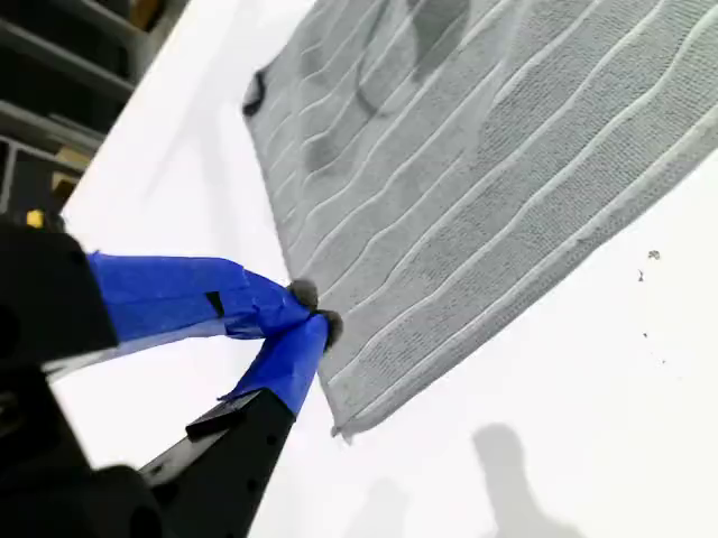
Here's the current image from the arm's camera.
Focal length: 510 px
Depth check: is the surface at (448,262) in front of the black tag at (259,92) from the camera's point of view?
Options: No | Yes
Yes
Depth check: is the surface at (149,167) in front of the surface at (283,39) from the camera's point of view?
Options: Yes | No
No
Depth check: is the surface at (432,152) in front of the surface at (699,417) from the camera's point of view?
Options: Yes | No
No
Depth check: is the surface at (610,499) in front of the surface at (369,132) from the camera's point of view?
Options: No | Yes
Yes
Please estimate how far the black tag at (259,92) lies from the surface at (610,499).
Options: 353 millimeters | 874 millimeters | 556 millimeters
353 millimeters
